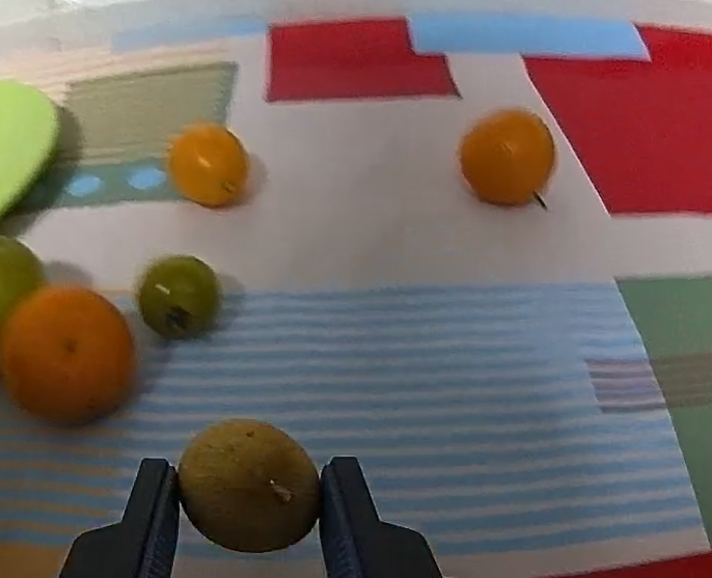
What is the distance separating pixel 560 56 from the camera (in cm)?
36.4

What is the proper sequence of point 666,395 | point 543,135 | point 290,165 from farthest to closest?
point 290,165 → point 543,135 → point 666,395

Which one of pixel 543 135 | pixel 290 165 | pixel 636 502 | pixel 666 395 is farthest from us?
pixel 290 165

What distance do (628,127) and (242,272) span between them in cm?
21.9

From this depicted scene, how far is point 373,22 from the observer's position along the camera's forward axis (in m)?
0.38

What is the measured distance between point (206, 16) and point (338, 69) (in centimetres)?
10.2

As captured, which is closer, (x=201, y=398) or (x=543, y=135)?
(x=201, y=398)

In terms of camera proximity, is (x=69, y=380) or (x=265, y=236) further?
(x=265, y=236)

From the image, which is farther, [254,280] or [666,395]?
[254,280]

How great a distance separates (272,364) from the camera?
202mm

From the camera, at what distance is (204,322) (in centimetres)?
20.3

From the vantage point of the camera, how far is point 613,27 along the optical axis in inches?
14.89

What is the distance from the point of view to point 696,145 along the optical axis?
0.30 metres

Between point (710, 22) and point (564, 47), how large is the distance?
13.5 cm

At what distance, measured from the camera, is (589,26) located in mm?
379

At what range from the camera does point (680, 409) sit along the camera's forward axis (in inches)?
7.38

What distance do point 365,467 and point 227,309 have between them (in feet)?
0.26

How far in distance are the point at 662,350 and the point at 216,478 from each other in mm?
166

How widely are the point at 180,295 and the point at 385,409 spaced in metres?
0.07

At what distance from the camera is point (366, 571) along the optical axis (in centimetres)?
8.2

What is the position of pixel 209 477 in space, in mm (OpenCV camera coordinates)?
(-25, 33, 105)

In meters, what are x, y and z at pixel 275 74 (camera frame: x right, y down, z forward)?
(-0.043, -0.123, 0.350)

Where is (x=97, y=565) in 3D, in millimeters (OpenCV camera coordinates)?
(-35, 38, 77)
